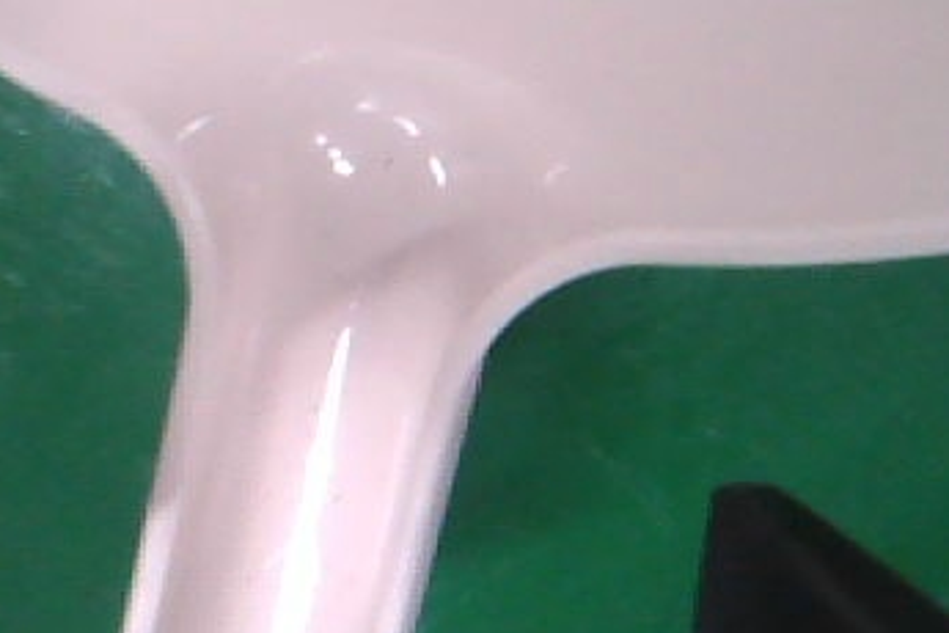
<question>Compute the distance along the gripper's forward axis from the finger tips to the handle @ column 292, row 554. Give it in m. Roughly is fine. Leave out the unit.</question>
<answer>0.02</answer>
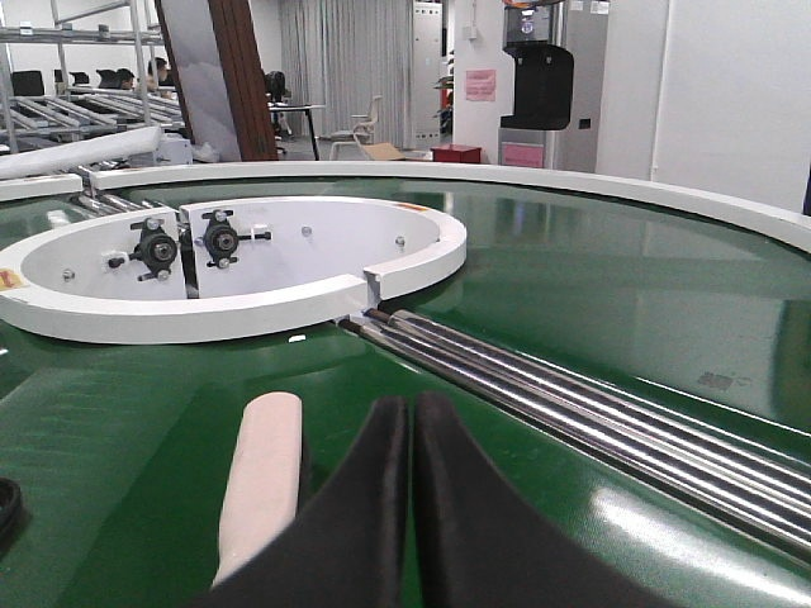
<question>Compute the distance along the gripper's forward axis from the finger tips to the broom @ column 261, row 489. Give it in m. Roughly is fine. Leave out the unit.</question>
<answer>0.16</answer>
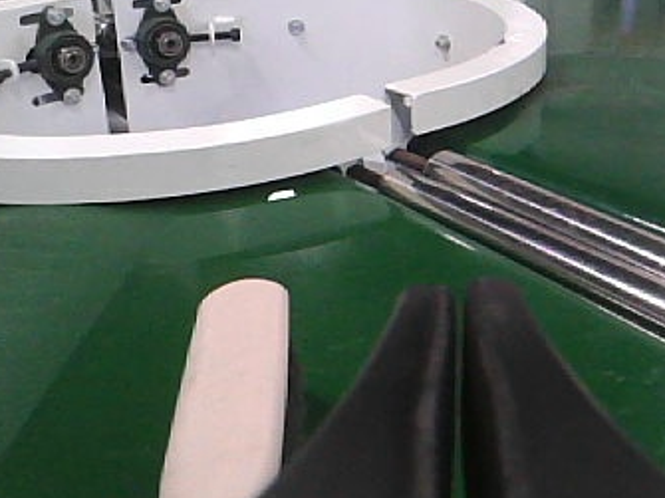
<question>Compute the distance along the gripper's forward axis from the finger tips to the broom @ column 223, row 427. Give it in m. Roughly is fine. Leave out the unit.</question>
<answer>0.16</answer>
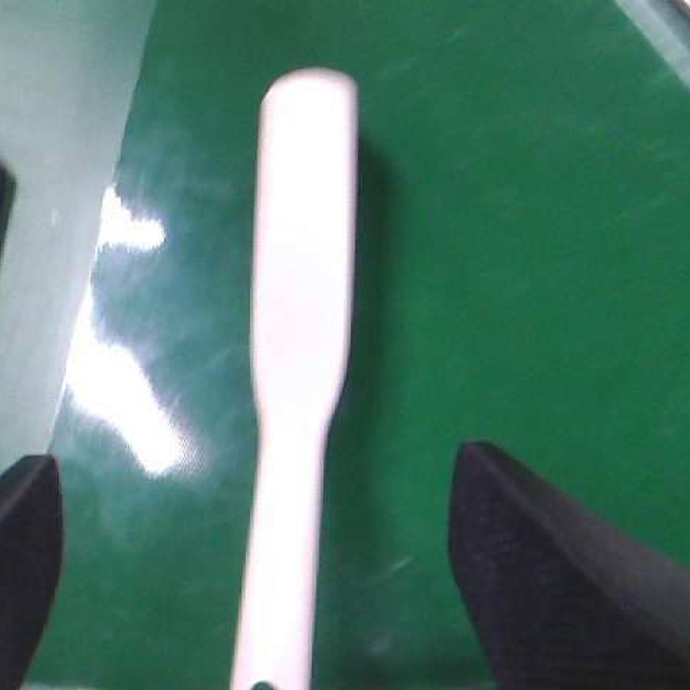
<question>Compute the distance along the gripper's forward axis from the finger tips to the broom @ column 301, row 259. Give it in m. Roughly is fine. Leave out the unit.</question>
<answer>0.17</answer>
